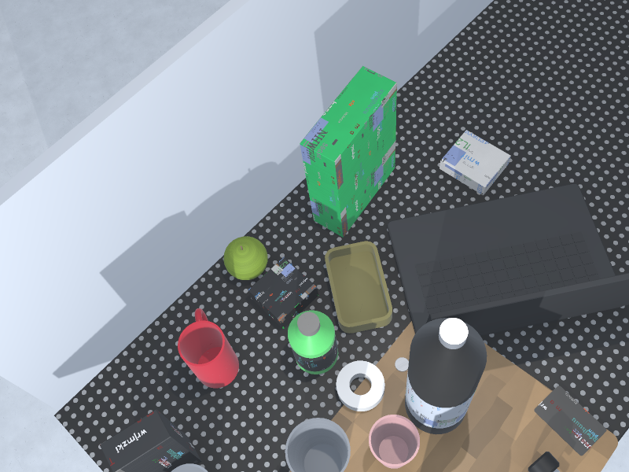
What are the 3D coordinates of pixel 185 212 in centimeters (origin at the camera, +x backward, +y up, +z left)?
(-117.4, 3.8, 20.5)

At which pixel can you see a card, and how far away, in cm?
(570, 420), 103.4 cm

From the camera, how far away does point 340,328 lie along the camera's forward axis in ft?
3.696

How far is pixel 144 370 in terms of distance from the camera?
44.19 inches

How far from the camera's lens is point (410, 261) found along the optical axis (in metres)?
1.151

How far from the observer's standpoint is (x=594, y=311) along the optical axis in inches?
42.76

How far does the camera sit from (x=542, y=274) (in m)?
1.123

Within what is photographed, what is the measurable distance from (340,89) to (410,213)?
273 millimetres

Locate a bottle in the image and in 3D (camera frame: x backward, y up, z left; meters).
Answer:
[443, 374], at (-0.821, -0.153, -0.143)

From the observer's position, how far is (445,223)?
46.29 inches

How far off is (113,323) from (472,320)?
59.6cm

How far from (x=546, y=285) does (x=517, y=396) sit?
0.175 metres

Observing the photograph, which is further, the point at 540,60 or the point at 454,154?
the point at 540,60

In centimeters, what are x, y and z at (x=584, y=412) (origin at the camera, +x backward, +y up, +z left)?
(-103.7, -24.7, -37.9)

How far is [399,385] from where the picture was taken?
107.7 centimetres

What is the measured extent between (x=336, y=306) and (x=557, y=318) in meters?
0.325

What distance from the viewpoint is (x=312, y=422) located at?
97.3 centimetres

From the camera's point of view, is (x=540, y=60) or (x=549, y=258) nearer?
(x=549, y=258)

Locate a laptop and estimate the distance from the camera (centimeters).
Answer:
(506, 262), 113.6 centimeters

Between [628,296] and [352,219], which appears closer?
[628,296]
